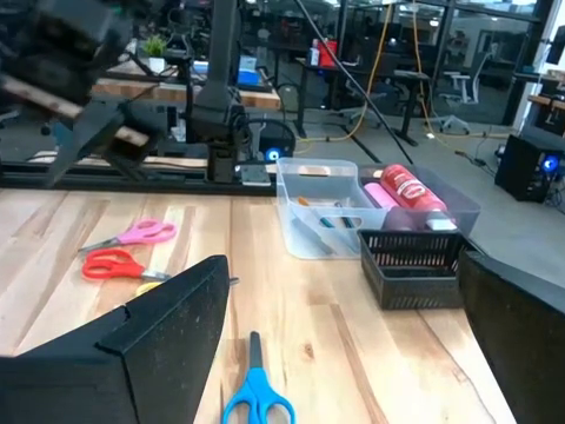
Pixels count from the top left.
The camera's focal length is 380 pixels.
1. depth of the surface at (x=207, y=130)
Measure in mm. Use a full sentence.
The depth of the surface at (x=207, y=130) is 624 mm.
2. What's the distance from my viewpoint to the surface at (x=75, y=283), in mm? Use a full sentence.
The z-distance from the camera to the surface at (x=75, y=283) is 443 mm.
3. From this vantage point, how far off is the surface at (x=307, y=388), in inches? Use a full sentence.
The surface at (x=307, y=388) is at a depth of 13.2 in.
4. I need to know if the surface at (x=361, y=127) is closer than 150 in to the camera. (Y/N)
N
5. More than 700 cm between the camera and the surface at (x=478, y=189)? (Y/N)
N
